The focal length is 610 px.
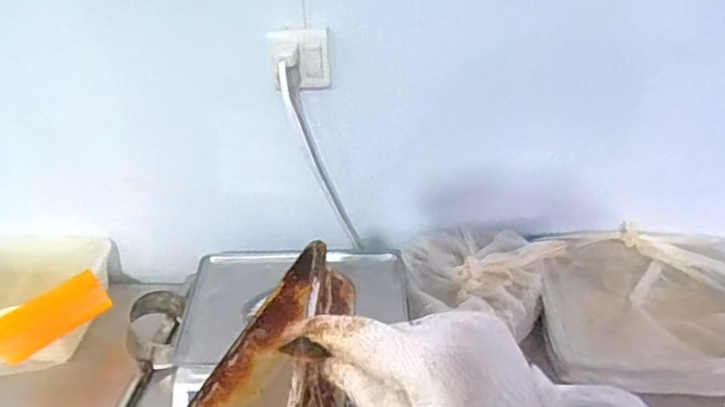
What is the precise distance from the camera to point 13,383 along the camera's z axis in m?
1.056

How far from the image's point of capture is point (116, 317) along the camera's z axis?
1049mm

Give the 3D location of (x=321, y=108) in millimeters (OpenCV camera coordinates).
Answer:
(-65, -149, 961)

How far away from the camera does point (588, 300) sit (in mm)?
996

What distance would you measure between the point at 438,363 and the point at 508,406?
46mm

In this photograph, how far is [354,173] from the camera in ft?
3.430

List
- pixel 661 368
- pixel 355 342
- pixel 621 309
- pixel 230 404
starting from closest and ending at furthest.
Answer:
pixel 355 342 < pixel 230 404 < pixel 661 368 < pixel 621 309

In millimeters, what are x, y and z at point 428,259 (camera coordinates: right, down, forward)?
(105, 89, 993)

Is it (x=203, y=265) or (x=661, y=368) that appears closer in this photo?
(x=661, y=368)

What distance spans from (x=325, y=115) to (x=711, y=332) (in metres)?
0.660

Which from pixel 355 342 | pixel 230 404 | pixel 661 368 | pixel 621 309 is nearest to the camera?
pixel 355 342

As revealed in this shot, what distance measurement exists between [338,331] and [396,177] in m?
0.742

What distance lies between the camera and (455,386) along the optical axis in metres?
0.313

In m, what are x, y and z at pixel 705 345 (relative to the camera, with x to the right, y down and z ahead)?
(0.498, 0.207, 0.919)

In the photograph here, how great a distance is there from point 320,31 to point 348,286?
0.499 metres

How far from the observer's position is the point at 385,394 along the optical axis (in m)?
0.332

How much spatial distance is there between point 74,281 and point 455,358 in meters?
0.865

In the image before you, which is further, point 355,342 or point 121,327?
point 121,327

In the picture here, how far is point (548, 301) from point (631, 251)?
0.218m

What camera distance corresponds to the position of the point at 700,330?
939 mm

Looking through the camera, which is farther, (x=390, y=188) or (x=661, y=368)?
(x=390, y=188)

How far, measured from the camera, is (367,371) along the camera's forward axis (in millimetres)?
332

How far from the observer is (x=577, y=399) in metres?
0.328
